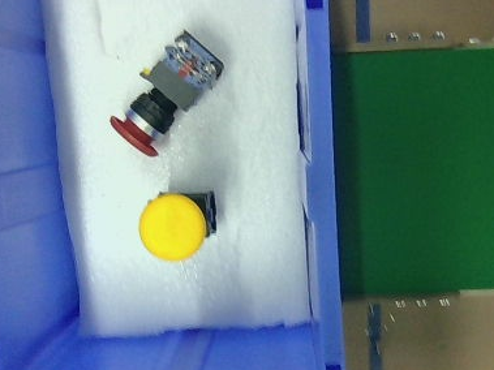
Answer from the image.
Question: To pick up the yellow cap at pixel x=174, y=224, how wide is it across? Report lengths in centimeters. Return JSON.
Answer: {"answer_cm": 3.8}

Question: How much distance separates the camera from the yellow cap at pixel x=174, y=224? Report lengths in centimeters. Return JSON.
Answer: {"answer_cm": 34.6}

